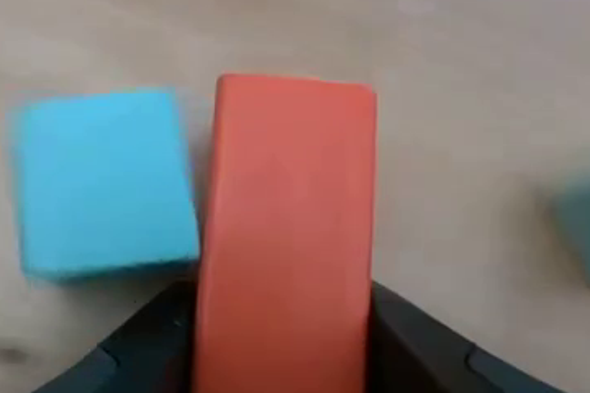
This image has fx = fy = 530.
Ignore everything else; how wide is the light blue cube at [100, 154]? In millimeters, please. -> I'd estimate 27 millimeters.
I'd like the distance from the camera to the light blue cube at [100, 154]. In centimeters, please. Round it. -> Maybe 8 centimeters.
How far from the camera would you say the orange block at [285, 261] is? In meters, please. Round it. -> Approximately 0.09 meters.
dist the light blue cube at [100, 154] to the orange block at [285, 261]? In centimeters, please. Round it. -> Approximately 3 centimeters.
